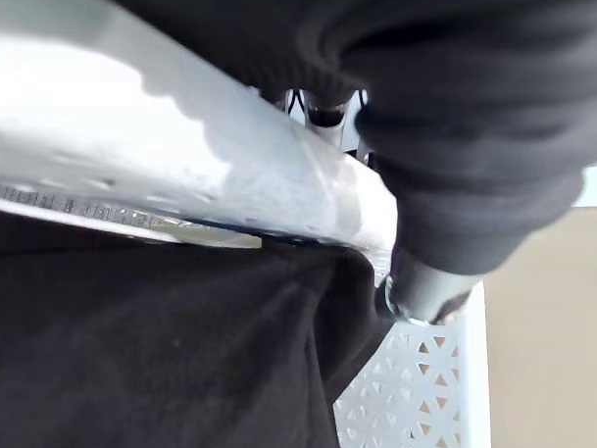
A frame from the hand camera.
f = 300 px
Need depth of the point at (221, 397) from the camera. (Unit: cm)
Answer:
8.5cm
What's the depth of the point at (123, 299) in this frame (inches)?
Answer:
3.8in
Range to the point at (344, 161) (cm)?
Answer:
10.5cm
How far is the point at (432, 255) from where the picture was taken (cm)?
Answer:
7.3cm
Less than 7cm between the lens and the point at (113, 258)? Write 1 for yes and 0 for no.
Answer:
0
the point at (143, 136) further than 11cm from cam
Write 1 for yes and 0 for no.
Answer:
0
